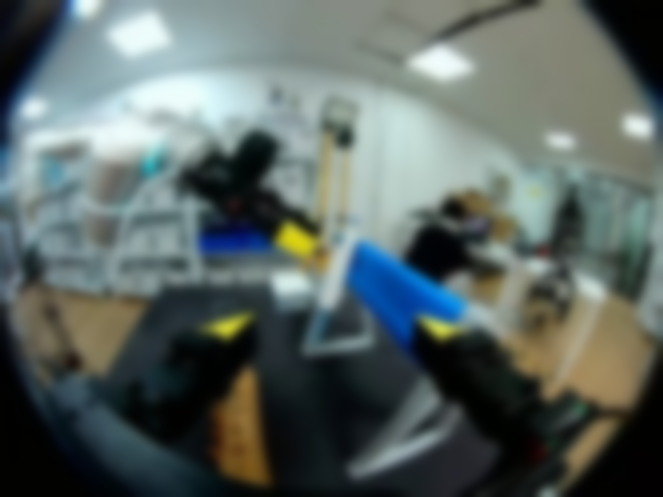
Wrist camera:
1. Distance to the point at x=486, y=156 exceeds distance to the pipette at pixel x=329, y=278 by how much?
The range offset of the point at x=486, y=156 beyond the pipette at pixel x=329, y=278 is 2883 millimetres.
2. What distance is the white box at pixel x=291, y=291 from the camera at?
The white box at pixel x=291, y=291 appears at a camera distance of 581 millimetres.
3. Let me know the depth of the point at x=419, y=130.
The point at x=419, y=130 sits 2645 millimetres from the camera.
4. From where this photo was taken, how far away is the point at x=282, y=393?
The picture puts the point at x=282, y=393 at a depth of 312 millimetres.
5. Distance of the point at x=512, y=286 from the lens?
The camera sees the point at x=512, y=286 at a depth of 1274 millimetres.
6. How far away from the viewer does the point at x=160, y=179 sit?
The picture puts the point at x=160, y=179 at a depth of 194 millimetres.
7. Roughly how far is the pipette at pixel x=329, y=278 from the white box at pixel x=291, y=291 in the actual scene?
Going straight from the pipette at pixel x=329, y=278 to the white box at pixel x=291, y=291 covers 295 millimetres.
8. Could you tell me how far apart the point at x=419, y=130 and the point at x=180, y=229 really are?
The 3D distance between the point at x=419, y=130 and the point at x=180, y=229 comes to 3123 millimetres.
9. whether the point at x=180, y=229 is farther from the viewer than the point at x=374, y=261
yes
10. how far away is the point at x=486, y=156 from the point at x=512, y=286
The direct distance between the point at x=512, y=286 and the point at x=486, y=156 works out to 3124 millimetres.
